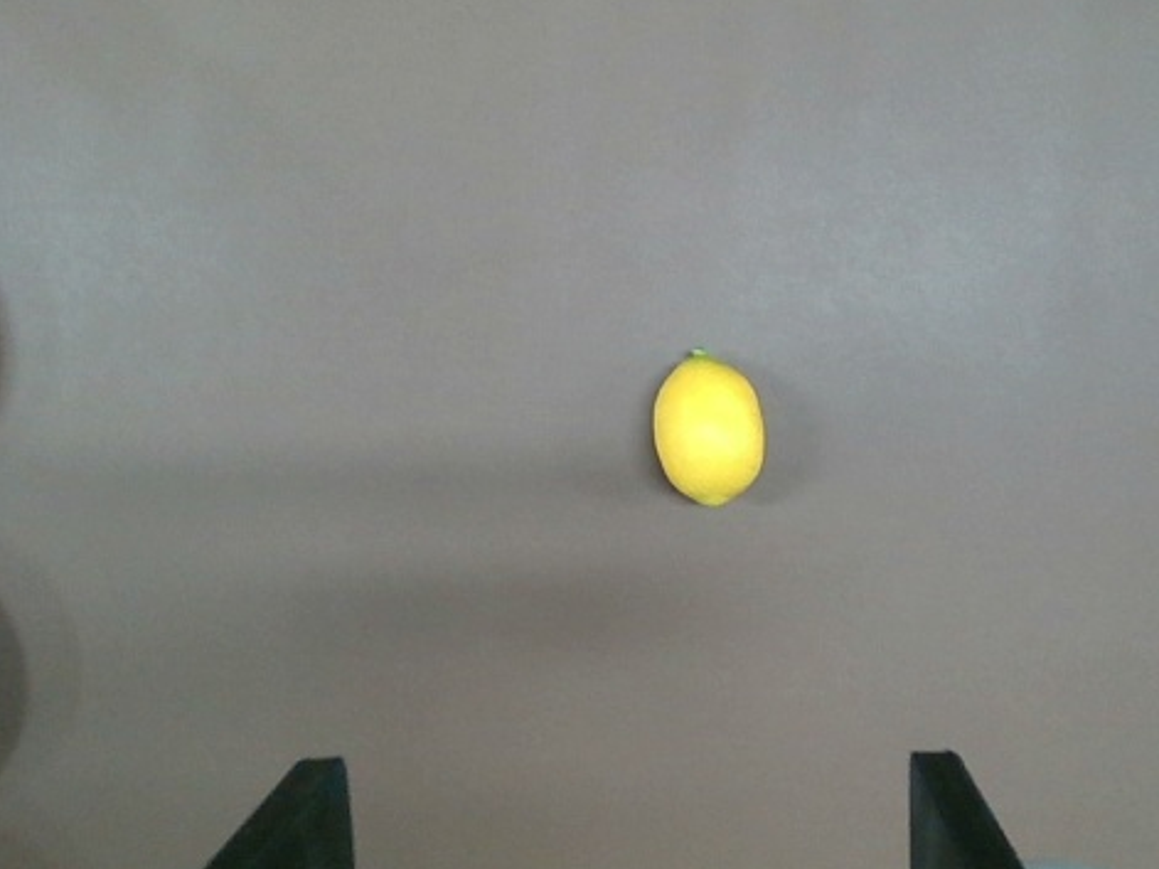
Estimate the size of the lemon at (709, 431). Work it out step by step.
Actual size: about 7.6 cm
Edge pixels: (662, 384), (754, 476)
Size in the image = sqrt((754 - 662)^2 + (476 - 384)^2) = 130 px
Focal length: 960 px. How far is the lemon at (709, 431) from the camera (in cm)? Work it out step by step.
Distance = focal length * actual size / size in the image = 960 * 7.6 / 130 = 56.1 cm
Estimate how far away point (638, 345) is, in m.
0.587
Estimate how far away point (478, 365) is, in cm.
59.0
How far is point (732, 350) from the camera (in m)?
0.585
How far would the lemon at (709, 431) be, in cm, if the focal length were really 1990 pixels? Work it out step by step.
Distance = focal length * actual size / size in the image = 1990 * 7.6 / 130 = 116.3 cm
